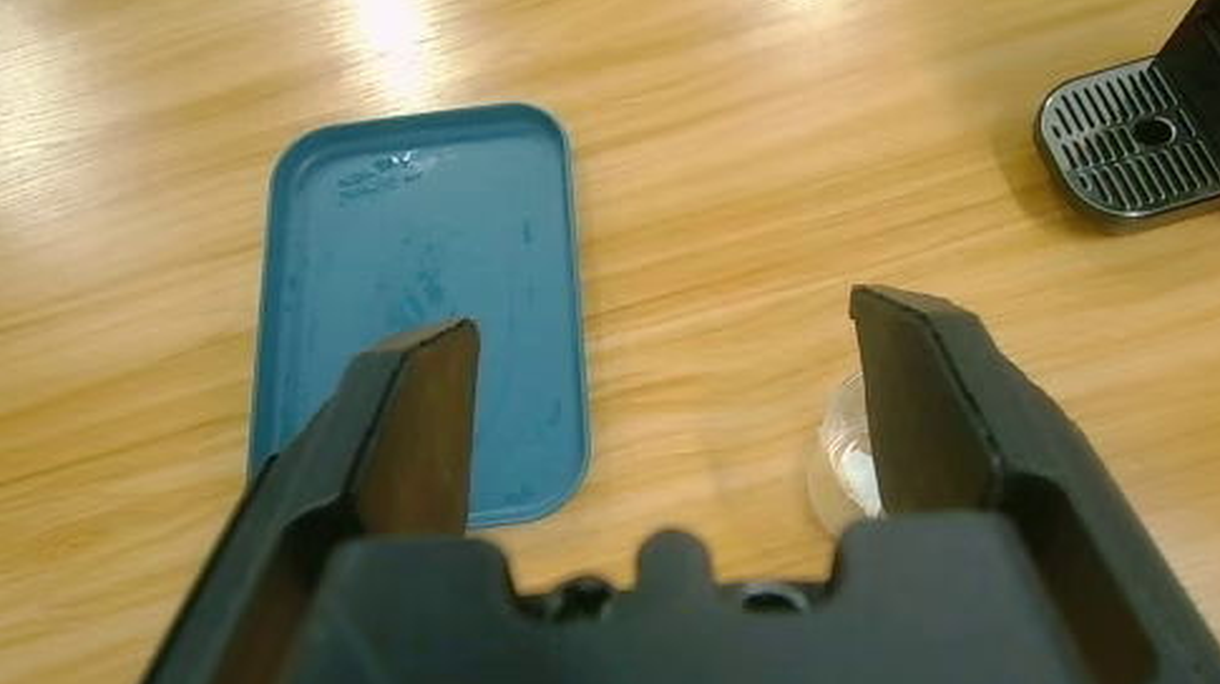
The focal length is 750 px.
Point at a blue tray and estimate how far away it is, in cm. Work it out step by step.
Location: (416, 220)
Edge pixels: (262, 315), (579, 315)
Span in the image = 579 − 262 = 317 px
Real span ≈ 17.1 cm
Distance from the camera = focal length × real span / span in the image = 750 × 17.1 / 317 = 40.5 cm
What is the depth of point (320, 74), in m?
0.457
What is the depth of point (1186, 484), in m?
0.340
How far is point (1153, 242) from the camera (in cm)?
37.7
